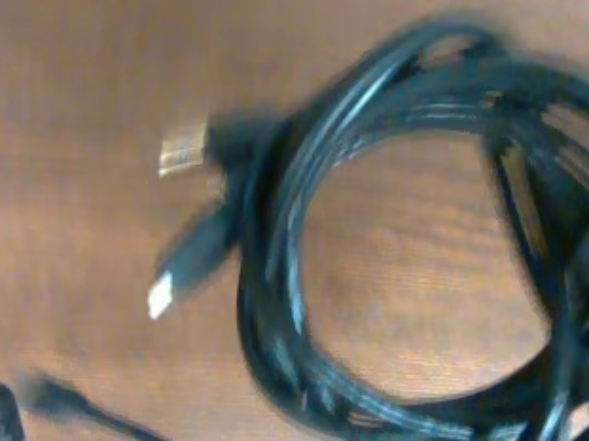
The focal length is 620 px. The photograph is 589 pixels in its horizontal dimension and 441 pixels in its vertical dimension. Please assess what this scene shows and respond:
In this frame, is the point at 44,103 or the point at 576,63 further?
the point at 576,63

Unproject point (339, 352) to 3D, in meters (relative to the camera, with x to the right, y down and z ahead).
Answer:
(0.024, 0.068, 0.319)

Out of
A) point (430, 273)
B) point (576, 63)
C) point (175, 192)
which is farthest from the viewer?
point (576, 63)

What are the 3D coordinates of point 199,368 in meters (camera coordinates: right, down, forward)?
(-0.045, 0.070, 0.298)

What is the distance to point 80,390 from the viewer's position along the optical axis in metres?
0.28

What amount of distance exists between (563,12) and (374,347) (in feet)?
0.85

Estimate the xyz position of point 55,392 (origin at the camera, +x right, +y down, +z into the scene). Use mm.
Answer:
(-105, 76, 278)

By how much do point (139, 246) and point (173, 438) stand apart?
90 millimetres

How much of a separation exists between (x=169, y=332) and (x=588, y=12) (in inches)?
13.44

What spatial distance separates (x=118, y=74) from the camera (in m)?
0.31

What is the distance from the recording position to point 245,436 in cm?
29.9

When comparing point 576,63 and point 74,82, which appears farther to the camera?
point 576,63

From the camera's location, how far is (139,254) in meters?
0.30

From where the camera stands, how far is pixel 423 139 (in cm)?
35.2

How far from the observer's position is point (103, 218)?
0.966ft

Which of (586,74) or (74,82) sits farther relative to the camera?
(586,74)

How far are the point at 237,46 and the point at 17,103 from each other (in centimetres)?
11.1

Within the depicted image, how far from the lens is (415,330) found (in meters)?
0.33

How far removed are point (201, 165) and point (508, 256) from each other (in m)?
0.18

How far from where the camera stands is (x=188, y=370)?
0.30 metres

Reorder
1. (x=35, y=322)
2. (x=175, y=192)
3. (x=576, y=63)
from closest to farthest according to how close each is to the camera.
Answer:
(x=35, y=322), (x=175, y=192), (x=576, y=63)

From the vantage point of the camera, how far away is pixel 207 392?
297 millimetres

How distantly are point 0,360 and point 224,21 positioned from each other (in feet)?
0.64
